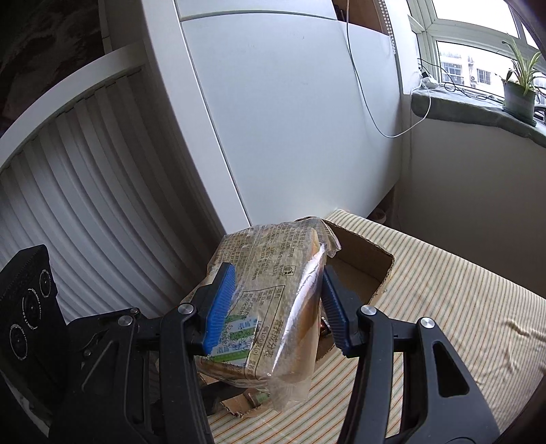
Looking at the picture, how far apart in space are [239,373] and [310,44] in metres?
0.40

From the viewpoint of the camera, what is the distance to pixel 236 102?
22.6 centimetres

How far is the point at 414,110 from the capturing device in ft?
1.60

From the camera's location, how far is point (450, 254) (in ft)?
0.83

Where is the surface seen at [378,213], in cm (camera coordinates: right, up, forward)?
(39.7, 0.8, 72.8)

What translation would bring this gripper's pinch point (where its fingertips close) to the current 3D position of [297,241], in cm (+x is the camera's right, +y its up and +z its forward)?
(1.2, 2.2, -1.2)

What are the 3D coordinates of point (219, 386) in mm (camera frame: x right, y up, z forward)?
(-30, -93, 83)

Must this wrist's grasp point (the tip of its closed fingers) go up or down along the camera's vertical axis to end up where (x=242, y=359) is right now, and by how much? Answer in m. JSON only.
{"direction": "down", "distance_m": 0.030}

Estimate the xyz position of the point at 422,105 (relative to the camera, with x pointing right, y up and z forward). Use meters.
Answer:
(0.457, 0.337, 0.458)

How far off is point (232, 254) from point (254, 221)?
17.5 cm

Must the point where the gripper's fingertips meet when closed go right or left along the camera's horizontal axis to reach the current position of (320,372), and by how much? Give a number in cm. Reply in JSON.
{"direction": "right", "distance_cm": 5.3}

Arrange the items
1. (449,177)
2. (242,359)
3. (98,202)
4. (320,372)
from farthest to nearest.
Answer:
(449,177)
(98,202)
(320,372)
(242,359)

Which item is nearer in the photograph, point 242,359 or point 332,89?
point 242,359

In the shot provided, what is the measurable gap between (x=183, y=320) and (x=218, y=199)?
196mm

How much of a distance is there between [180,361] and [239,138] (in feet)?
0.80

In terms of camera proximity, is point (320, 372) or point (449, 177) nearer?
point (320, 372)

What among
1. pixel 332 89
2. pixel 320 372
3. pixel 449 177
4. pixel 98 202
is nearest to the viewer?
pixel 320 372

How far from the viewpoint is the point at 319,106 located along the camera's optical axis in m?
0.31

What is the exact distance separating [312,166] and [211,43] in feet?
0.83

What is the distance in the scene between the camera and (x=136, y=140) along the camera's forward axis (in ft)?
0.87

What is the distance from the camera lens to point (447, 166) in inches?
19.46

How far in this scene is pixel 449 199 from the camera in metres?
0.53

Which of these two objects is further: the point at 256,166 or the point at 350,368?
the point at 256,166

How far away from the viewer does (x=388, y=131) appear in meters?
0.51

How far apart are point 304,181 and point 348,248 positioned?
133 mm

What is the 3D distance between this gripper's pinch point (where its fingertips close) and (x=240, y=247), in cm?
2.8

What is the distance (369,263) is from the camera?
27.0 cm
